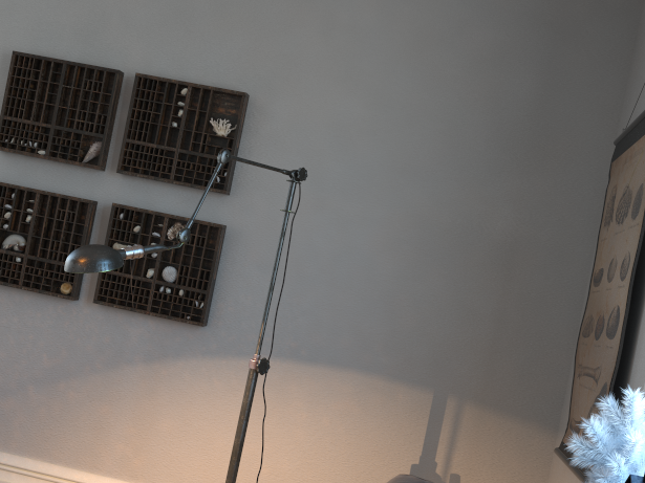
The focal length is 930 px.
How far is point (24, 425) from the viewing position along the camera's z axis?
150 inches

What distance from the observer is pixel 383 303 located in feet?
12.0

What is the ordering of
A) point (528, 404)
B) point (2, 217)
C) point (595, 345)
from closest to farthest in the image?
point (595, 345)
point (528, 404)
point (2, 217)

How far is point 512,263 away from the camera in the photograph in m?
3.62

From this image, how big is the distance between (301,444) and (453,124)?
4.62 ft

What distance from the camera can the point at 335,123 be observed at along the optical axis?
3757 millimetres

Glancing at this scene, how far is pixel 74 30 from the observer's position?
392 centimetres

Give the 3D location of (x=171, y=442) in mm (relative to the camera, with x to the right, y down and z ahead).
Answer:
(-608, 811, 3726)

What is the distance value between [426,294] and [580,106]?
951mm

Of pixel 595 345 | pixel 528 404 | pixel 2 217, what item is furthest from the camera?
pixel 2 217

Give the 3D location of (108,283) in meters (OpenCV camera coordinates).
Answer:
(-0.87, 0.17, 3.79)

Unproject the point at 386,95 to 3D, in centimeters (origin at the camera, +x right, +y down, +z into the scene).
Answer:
(26, -58, 374)

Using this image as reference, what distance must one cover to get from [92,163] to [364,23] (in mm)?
1253

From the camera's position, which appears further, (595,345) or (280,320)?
(280,320)

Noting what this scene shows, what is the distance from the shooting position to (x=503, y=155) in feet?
12.0

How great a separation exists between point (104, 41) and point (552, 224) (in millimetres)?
1980

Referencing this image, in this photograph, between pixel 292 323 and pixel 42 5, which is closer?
pixel 292 323

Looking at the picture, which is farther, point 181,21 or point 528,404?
point 181,21

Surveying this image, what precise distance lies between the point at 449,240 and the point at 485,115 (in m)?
0.51

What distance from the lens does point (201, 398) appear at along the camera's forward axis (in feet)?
12.2

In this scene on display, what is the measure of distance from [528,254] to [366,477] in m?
1.08

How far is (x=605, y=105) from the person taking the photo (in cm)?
363

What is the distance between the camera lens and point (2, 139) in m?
3.89
